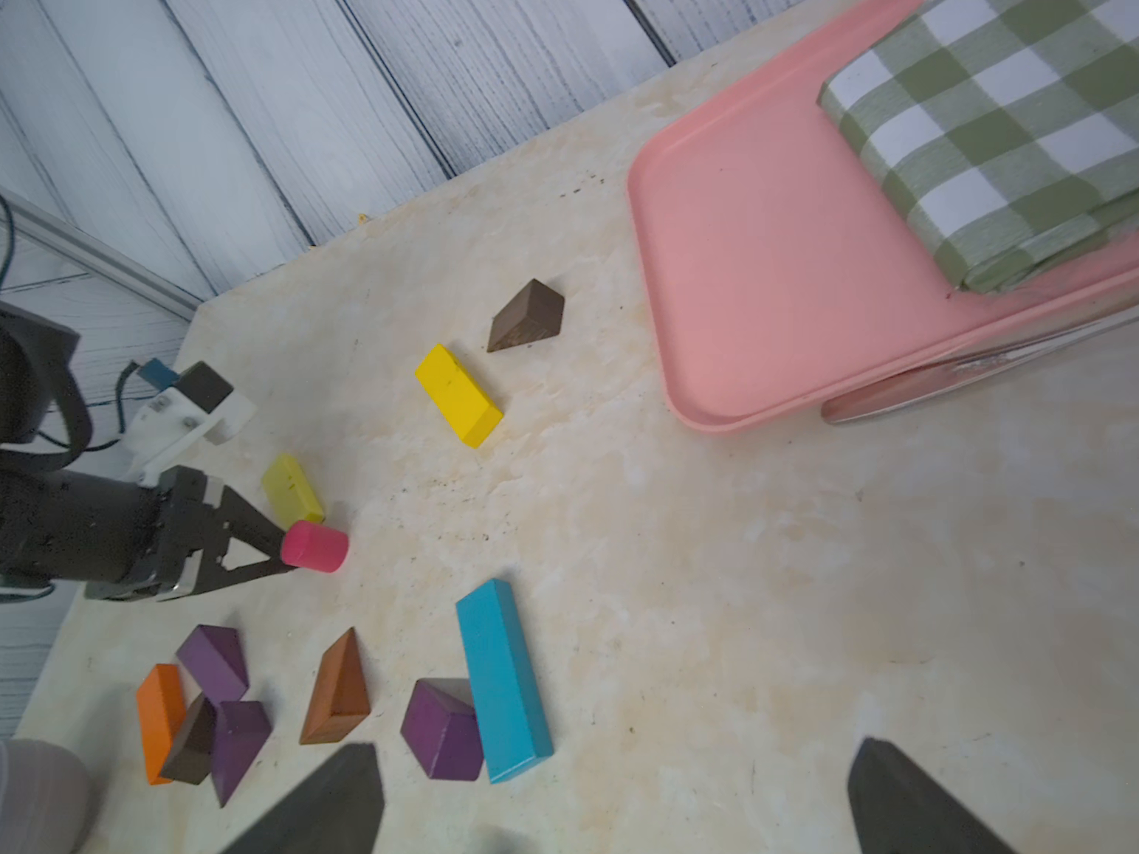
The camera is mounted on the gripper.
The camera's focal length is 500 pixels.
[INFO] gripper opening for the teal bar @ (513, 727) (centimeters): 3.3
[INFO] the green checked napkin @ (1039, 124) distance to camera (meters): 0.209
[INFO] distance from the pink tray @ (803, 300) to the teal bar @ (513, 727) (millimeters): 243
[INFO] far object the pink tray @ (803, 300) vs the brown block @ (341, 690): brown block
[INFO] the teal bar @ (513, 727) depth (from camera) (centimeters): 23.7
